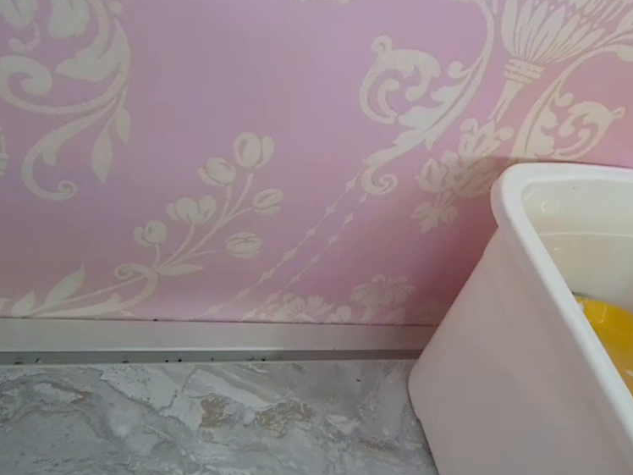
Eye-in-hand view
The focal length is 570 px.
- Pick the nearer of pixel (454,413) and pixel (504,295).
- Pixel (504,295).
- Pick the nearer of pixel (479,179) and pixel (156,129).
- Pixel (156,129).
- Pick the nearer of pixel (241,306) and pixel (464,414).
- Pixel (464,414).
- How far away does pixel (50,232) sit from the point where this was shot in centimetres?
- About 34.3 cm.
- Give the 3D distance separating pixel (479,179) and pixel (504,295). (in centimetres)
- About 8.2 cm.
